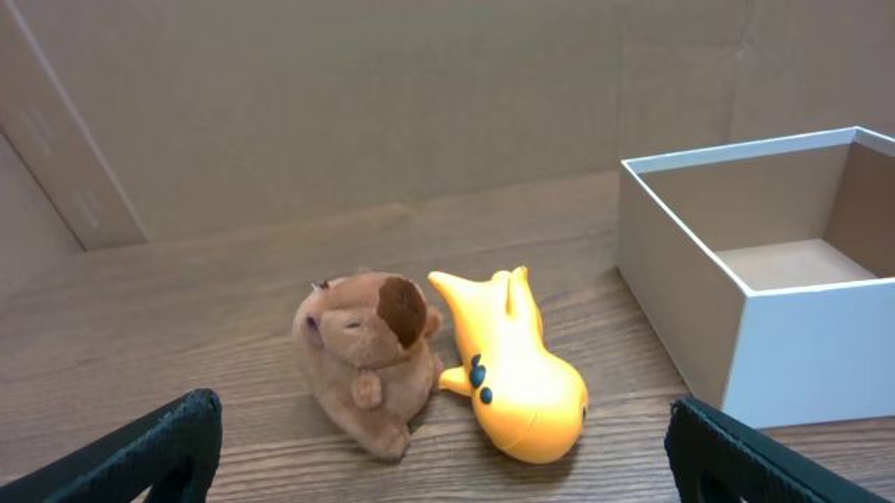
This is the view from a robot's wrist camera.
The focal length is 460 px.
If you walked around to the far side and faced the camera, would the brown plush animal be on your right or left relative to the yellow toy?
Right.

If the gripper and the brown plush animal were listed in the camera's left-to-right order, would the brown plush animal come first?
Yes.

With the camera's leftward direction counted as positive, is the sideways correction the gripper needs to line up with the yellow toy positive or negative?
Negative.

